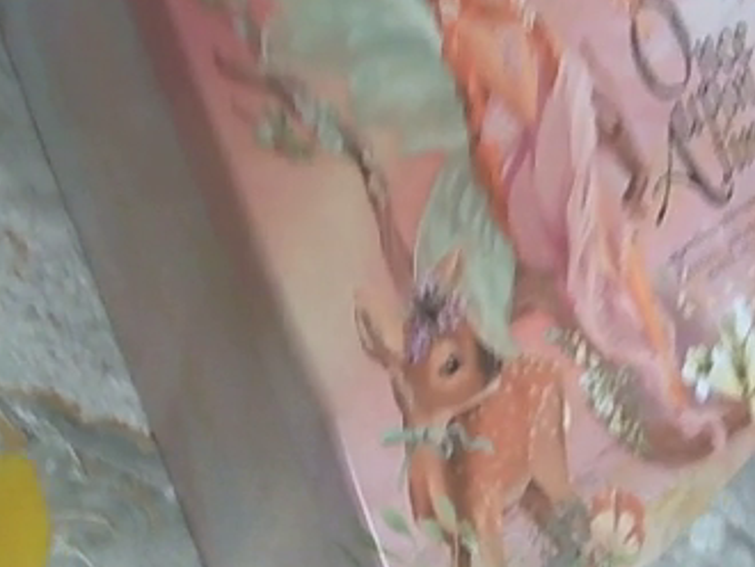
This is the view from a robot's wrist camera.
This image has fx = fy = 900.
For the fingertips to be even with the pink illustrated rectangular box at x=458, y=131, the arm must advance ten centimetres.
